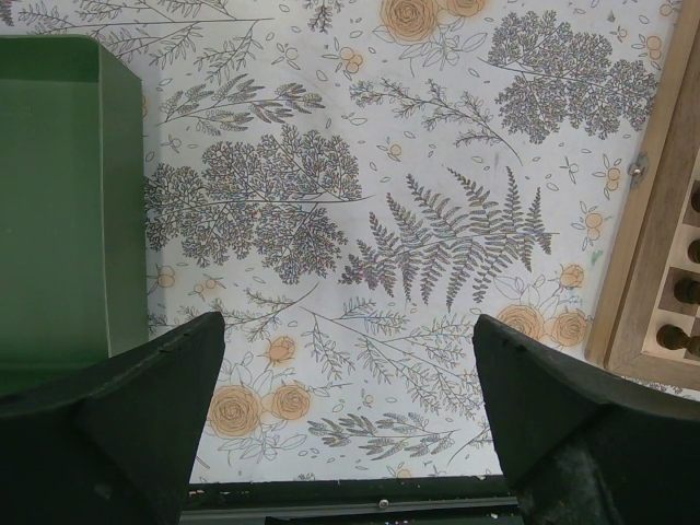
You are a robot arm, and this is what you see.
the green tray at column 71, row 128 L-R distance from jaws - left by 7.2 in
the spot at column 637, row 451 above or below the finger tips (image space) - below
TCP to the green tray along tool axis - 6.5 in
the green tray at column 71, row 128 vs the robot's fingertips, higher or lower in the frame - higher
